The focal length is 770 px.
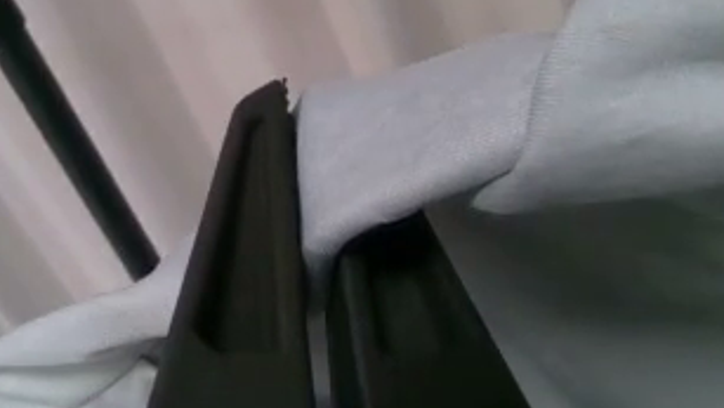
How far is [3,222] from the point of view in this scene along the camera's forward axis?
1306mm

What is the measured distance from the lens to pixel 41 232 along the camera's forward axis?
1334 mm

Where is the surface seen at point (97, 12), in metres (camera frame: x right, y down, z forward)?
(-0.382, -0.276, 1.041)

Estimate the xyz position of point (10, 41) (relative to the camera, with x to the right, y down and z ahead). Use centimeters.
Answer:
(-17.7, -8.2, 35.6)

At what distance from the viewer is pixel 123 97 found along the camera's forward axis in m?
1.12

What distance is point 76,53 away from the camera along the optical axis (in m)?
1.06

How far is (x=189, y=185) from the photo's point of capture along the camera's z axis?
1.23 m

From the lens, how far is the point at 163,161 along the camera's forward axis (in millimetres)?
1195

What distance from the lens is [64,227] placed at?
1.33 metres

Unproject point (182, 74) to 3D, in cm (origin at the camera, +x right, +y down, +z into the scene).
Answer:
(-27.6, -19.9, 113.5)

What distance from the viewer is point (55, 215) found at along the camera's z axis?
1.30 m

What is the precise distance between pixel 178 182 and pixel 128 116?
0.14 meters

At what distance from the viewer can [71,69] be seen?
3.465 ft
